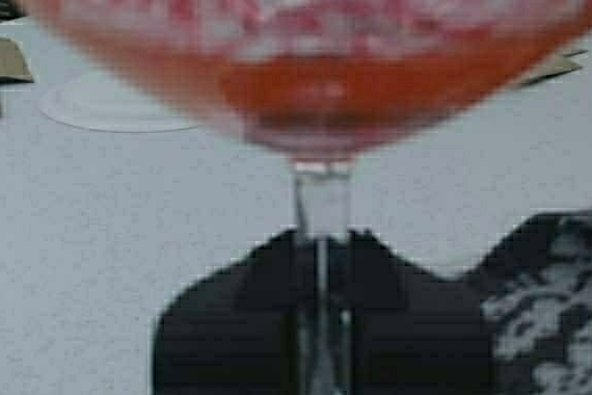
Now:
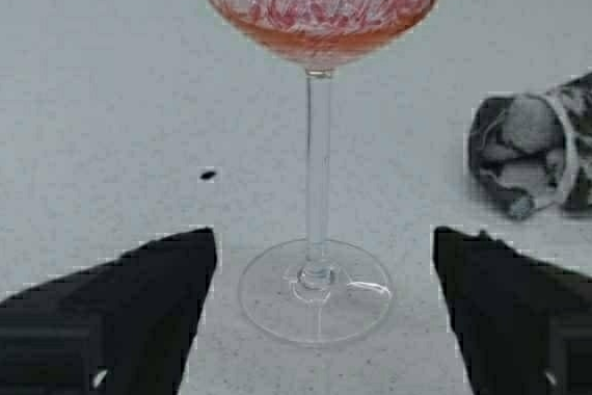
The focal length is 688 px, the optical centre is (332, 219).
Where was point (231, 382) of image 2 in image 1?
out of view
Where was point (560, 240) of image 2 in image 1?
out of view
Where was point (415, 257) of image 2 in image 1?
out of view
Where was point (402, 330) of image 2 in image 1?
out of view
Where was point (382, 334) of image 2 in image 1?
out of view
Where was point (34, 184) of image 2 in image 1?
out of view
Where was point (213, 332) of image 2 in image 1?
out of view
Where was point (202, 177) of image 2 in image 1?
out of view
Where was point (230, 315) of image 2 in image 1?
out of view
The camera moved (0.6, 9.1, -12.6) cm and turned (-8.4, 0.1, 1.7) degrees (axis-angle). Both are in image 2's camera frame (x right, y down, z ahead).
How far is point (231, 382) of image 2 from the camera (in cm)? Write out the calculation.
Match in image 1: out of view, so can't triangulate
Estimated depth ≈ 25.3 cm
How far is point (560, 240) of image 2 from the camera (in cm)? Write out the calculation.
Match in image 1: out of view, so can't triangulate
Estimated depth ≈ 32.3 cm
